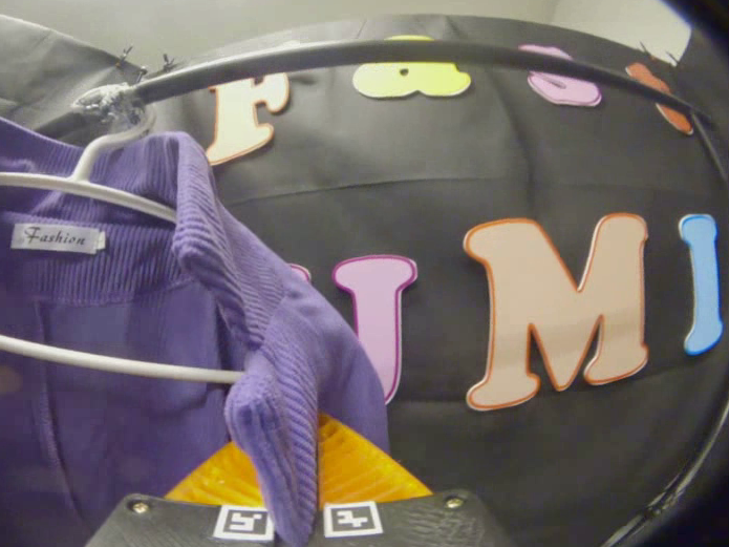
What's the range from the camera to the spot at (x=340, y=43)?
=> about 14.3 centimetres
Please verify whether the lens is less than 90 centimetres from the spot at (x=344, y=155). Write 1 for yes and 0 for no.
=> 1
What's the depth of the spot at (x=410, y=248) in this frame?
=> about 47.9 centimetres
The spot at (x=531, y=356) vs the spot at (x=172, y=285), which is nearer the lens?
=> the spot at (x=172, y=285)
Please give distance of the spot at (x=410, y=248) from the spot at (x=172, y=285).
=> about 36.6 centimetres
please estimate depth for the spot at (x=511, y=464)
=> about 38.3 centimetres
